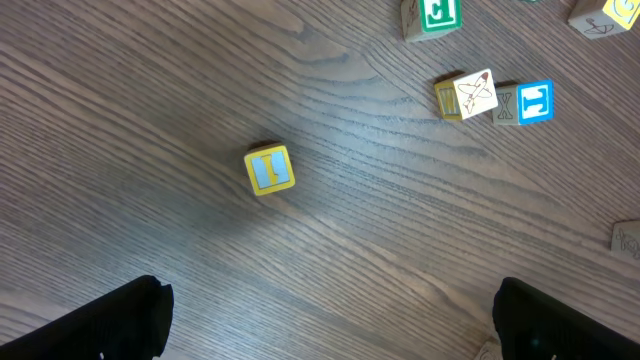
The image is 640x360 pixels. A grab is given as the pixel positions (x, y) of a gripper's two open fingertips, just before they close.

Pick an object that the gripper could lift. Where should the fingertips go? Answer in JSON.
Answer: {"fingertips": [[237, 174], [302, 155]]}

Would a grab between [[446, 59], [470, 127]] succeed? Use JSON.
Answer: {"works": true}

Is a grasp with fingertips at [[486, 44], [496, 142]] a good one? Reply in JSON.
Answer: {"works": false, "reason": "slips"}

